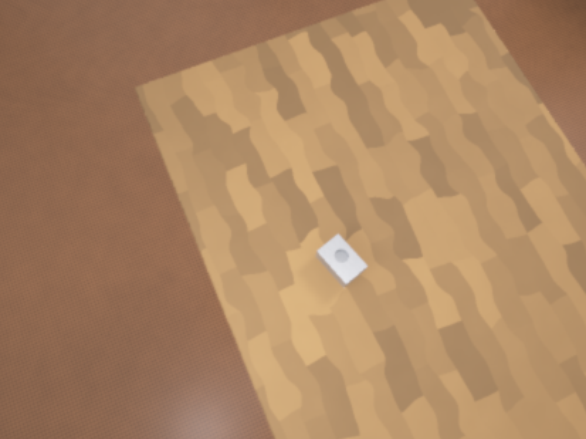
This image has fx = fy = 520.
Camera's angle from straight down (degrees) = 20
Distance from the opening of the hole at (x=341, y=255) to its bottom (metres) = 0.011
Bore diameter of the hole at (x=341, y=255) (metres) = 0.021
